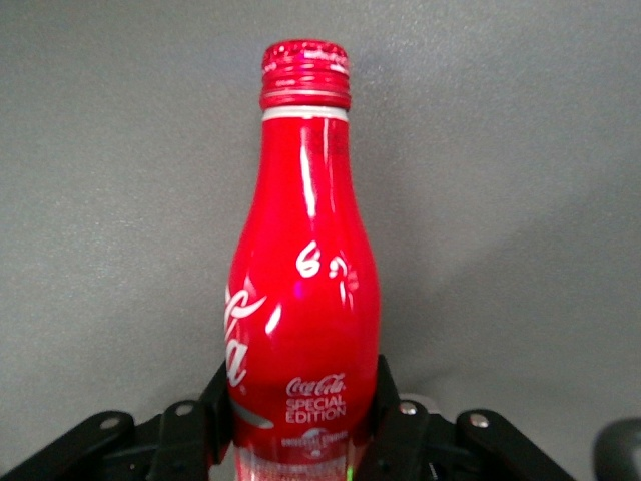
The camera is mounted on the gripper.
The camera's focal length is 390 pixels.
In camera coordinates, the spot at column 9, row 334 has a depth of 16.4 cm.
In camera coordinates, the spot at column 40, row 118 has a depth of 15.2 cm.
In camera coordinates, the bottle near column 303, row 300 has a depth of 10.4 cm.
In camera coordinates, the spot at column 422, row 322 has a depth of 15.7 cm.
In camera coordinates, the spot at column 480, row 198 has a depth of 15.0 cm.
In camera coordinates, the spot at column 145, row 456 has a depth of 7.9 cm.
